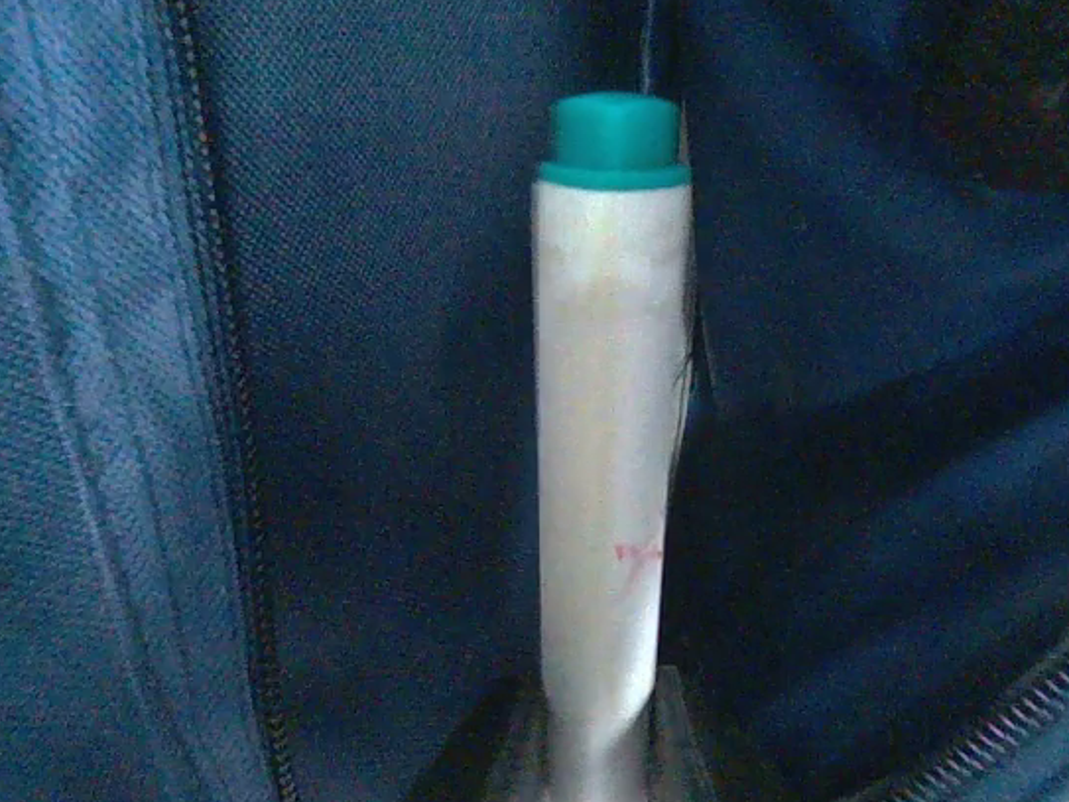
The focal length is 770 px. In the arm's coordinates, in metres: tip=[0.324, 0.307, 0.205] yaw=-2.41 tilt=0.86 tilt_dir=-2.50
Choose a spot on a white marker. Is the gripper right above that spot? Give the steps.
White marker: at (605, 458)
Where the gripper would land: (596, 709)
Error right in the picture: about -0.001 m
Error up in the picture: about 0.037 m
Picture right, in the arm's axes = (cos(yaw), sin(yaw)) = (cos(-2.41), sin(-2.41)) = (-0.744, -0.668)
Picture up, in the arm's axes = (-sin(yaw), cos(yaw)) = (0.668, -0.744)
Move = error right * picture right + error up * picture up = -0.001 * (-0.744, -0.668) + 0.037 * (0.668, -0.744) = (0.025, -0.027) m
Goal = tip + move = (0.324, 0.307) + (0.025, -0.027) = (0.349, 0.280) m
Distance to move = sqrt(0.025^2 + (-0.027)^2) = 0.037 m
Lined up (within 0.02 m)? 0.037 >= 0.02, so no
